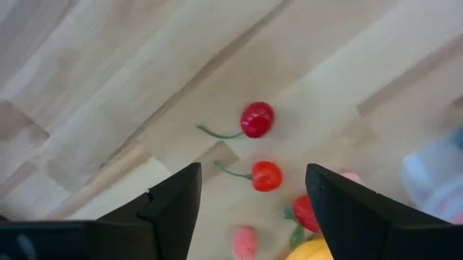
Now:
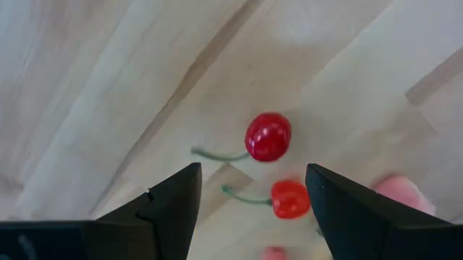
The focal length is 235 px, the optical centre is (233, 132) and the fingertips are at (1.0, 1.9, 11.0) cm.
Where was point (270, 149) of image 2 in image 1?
[258, 129]
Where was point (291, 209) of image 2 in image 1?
[266, 183]
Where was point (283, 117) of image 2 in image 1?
[270, 107]
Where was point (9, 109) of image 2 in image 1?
[62, 70]
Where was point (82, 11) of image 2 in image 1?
[142, 9]
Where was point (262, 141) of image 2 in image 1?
[252, 123]
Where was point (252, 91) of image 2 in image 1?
[250, 85]
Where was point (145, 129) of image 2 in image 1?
[164, 103]
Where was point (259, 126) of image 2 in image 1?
[252, 111]
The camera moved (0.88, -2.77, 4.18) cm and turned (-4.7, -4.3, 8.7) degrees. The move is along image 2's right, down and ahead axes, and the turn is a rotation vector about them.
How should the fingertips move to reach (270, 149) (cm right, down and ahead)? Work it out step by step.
In image 1: (258, 129)
Lens distortion: small
Corrected for the turn = (258, 129) rotated by (4.7, 4.3, -8.7) degrees = (274, 104)
Shift in y = 104 - 149 = -45 px
Pixels from centre = 104 - 132 = -28 px
Depth = (focal length * move down - pixels from centre * move ahead) / shift = (235 * (-2.77) - (-28) * 4.18) / (-45) = (-650.95 - (-117.04)) / (-45) = -533.91 / (-45) = 11.9 cm
Right of the camera = (x - centre x) * depth / focal length = (270 - 233) * 11.9 / 235 = 1.9 cm
Down from the camera = (y - centre y) * depth / focal length = (149 - 132) * 11.9 / 235 = 0.9 cm
Offset = (right, down, depth) - fingertips = (1.9, 0.9, 11.9) - (1.0, 1.9, 11.0) = (0.9, -1.0, 0.9) cm
Between the fingers? maybe
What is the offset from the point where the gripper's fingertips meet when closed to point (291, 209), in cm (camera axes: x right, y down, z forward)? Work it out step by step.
In image 1: (266, 183)
Lens distortion: small
Corrected for the turn = (266, 183) rotated by (4.7, 4.3, -8.7) degrees = (290, 157)
Shift in y = 157 - 209 = -52 px
Pixels from centre = 157 - 132 = 25 px
Depth = (focal length * move down - pixels from centre * move ahead) / shift = (235 * (-2.77) - 25 * 4.18) / (-52) = (-650.95 - 104.5) / (-52) = -755.45 / (-52) = 14.5 cm
Right of the camera = (x - centre x) * depth / focal length = (291 - 233) * 14.5 / 235 = 3.6 cm
Down from the camera = (y - centre y) * depth / focal length = (209 - 132) * 14.5 / 235 = 4.8 cm
Offset = (right, down, depth) - fingertips = (3.6, 4.8, 14.5) - (1.0, 1.9, 11.0) = (2.6, 2.9, 3.5) cm
Between the fingers? no
